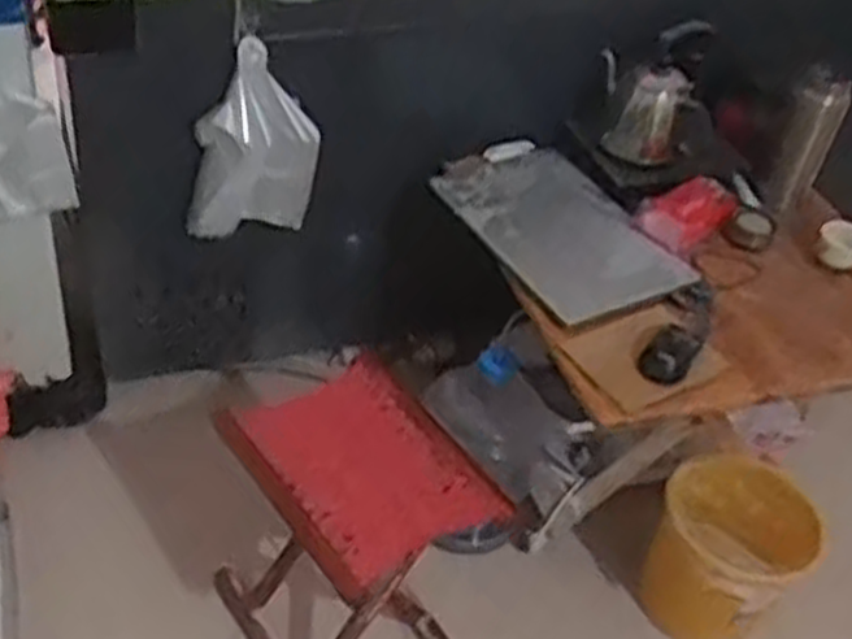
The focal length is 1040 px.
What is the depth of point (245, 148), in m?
1.569
